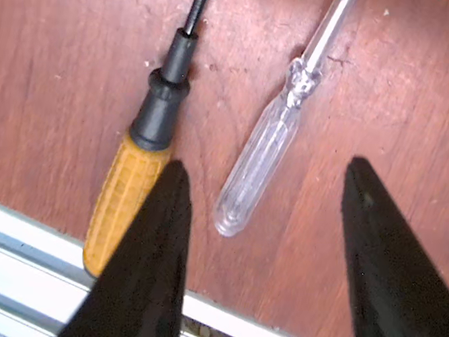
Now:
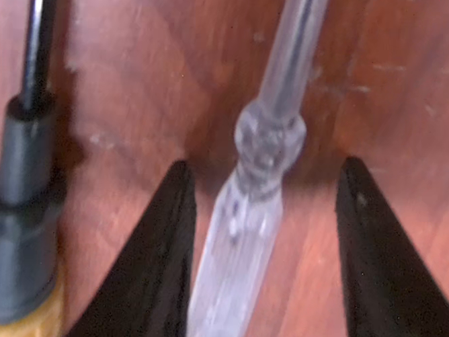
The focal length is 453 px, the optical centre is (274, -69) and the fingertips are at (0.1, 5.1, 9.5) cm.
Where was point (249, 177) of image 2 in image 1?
[287, 100]
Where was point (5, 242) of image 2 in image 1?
[160, 102]
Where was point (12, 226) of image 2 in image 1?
[167, 93]
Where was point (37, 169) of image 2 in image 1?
[184, 68]
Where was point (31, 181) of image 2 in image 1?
[180, 73]
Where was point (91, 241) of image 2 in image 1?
[188, 130]
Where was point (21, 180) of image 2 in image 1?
[177, 69]
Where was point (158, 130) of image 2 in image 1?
[241, 66]
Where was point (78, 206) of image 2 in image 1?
[188, 106]
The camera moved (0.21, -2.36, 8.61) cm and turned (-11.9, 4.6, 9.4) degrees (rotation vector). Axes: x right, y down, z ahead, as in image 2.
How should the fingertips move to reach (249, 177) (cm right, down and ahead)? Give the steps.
Same point in image 1: (287, 100)
Lens distortion: small
With the camera's turn undone = (287, 100) rotated by (11.9, -4.6, -9.4) degrees = (269, -2)
Parallax in y = -2 − 177 = -179 px
Pixels from centre = -2 − (-69) = 67 px
Depth = (focal length × move down − pixels from centre × move ahead) / parallax = (453 × (-2.36) − 67 × 8.61) / (-179) = (-1069.08 − 576.87) / (-179) = -1645.95 / (-179) = 9.2 cm
Right of the camera ≈ -0.5 cm
Down from the camera ≈ 4.7 cm
Offset = (right, down, depth) − fingertips = (-0.5, 4.7, 9.2) − (0.1, 5.1, 9.5) = (-0.6, -0.4, -0.3) cm
Between the fingers? yes
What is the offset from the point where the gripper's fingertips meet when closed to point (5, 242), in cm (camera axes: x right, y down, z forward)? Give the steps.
Same point in image 1: (160, 102)
Lens distortion: small
With the camera's turn undone = (160, 102) rotated by (11.9, -4.6, -9.4) degrees = (150, 22)
Parallax in y = 22 − 242 = -220 px
Pixels from centre = 22 − (-69) = 91 px
Depth = (focal length × move down − pixels from centre × move ahead) / parallax = (453 × (-2.36) − 91 × 8.61) / (-220) = (-1069.08 − 783.51) / (-220) = -1852.59 / (-220) = 8.4 cm
Right of the camera ≈ -5.0 cm
Down from the camera ≈ 5.4 cm
Offset = (right, down, depth) − fingertips = (-5.0, 5.4, 8.4) − (0.1, 5.1, 9.5) = (-5.1, 0.3, -1.1) cm
Between the fingers? no
